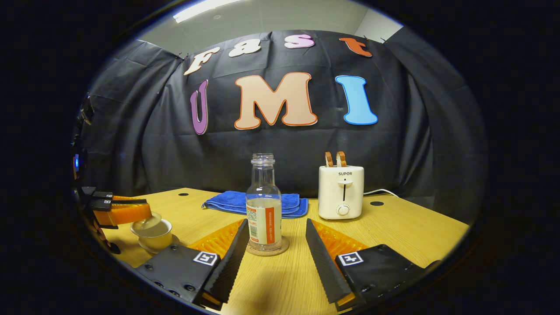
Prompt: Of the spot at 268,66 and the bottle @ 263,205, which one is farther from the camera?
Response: the spot at 268,66

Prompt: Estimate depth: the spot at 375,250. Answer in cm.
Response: roughly 6.1 centimeters

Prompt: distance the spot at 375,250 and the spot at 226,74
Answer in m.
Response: roughly 0.974 meters

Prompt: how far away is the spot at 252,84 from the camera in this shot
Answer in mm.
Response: roughly 621 millimeters

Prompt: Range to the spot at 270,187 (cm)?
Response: roughly 22.9 centimeters

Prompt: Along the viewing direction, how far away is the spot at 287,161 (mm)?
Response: roughly 622 millimeters

